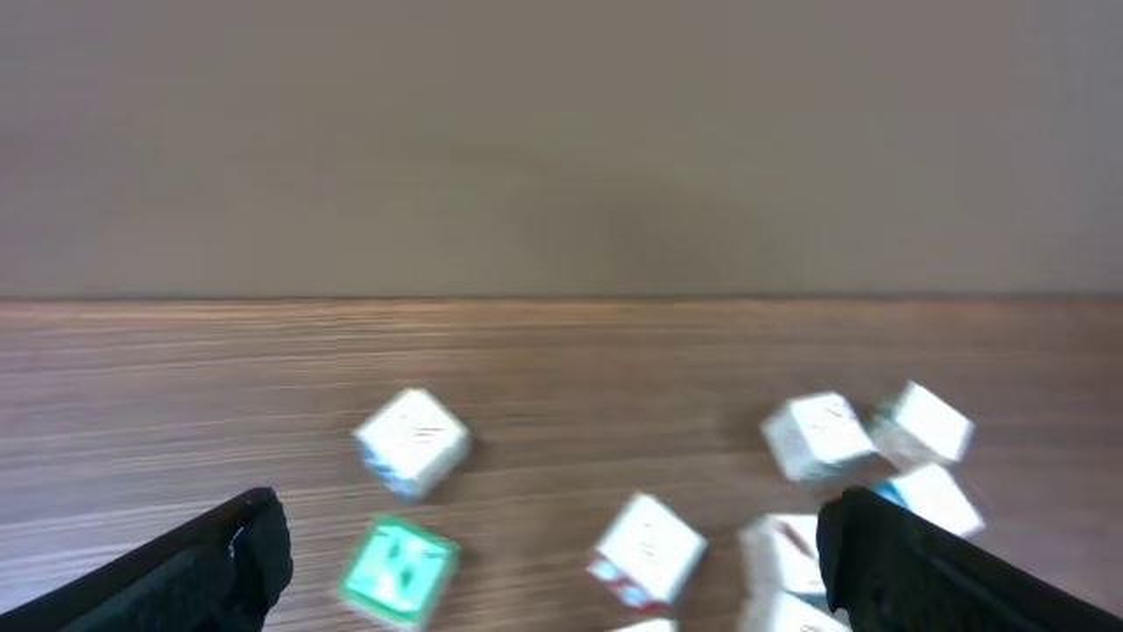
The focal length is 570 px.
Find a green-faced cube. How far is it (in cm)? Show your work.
Position in the image: (402, 571)
Endpoints: (355, 553), (440, 595)
Size in pixels = sqrt((440 - 355)**2 + (595 - 553)**2) = 95 px
Actual size ~ 3.3 cm
Distance = focal length * actual size / size in pixels = 570 * 3.3 / 95 = 19.8 cm
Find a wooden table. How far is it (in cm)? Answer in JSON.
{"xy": [176, 380], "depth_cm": 25.6}
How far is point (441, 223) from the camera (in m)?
0.265
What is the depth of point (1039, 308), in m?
0.390
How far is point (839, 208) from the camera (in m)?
0.295
